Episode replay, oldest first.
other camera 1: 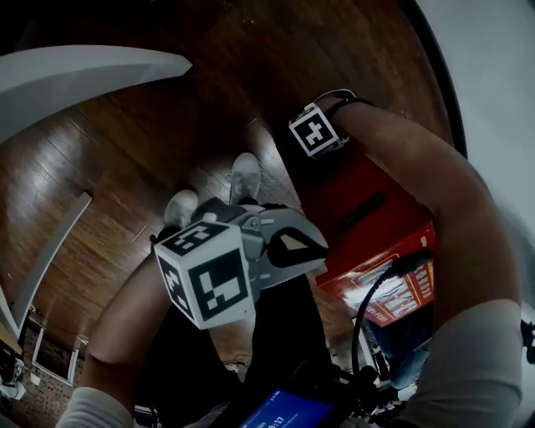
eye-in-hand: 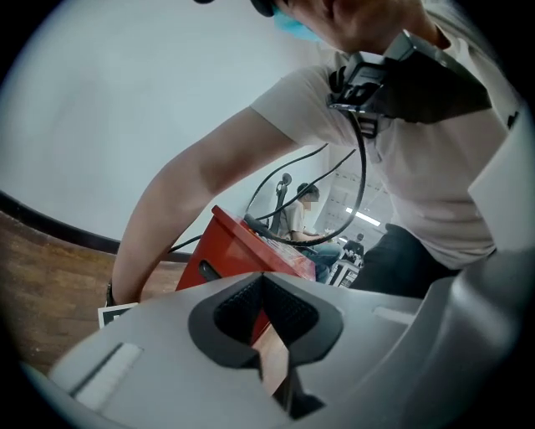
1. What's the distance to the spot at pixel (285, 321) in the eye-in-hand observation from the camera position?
7.5 centimetres
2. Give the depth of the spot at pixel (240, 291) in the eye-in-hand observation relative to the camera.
7.5 centimetres
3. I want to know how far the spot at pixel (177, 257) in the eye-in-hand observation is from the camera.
81.7 centimetres
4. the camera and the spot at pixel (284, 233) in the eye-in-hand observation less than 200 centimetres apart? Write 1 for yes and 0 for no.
1
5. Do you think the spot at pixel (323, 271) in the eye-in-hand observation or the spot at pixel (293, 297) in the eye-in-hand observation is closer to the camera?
the spot at pixel (293, 297) in the eye-in-hand observation
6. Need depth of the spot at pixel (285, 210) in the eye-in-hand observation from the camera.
109.6 centimetres
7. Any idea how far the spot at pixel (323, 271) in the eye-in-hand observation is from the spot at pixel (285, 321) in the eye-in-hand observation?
110.6 centimetres
